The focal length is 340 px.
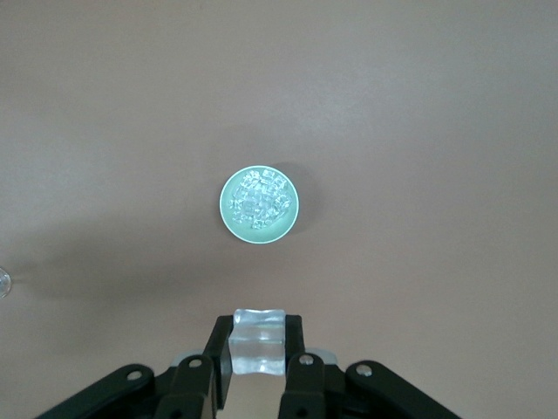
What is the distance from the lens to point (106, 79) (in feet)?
1.96

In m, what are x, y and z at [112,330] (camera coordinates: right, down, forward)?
(-0.342, 0.241, 0.677)

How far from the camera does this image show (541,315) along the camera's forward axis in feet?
2.17

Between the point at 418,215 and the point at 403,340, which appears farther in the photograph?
the point at 403,340

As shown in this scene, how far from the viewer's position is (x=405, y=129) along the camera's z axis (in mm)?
604

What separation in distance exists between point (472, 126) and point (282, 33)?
375mm

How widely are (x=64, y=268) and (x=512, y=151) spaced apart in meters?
0.88

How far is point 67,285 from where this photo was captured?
0.66 m

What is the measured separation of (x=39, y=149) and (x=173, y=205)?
267mm

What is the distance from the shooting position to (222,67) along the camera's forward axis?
59.0cm

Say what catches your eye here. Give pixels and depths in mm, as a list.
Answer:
- ice chunk (257, 341): 141 mm
- bowl (259, 203): 607 mm

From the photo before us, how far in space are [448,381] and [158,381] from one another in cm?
74.9

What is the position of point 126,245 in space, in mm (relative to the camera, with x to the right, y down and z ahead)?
(-296, 67, 646)

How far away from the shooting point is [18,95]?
0.60 m

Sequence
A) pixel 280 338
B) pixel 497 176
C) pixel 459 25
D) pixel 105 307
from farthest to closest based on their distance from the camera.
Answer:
pixel 105 307, pixel 497 176, pixel 459 25, pixel 280 338

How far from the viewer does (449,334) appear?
0.67m

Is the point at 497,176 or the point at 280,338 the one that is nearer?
the point at 280,338

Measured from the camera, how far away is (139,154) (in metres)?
0.62
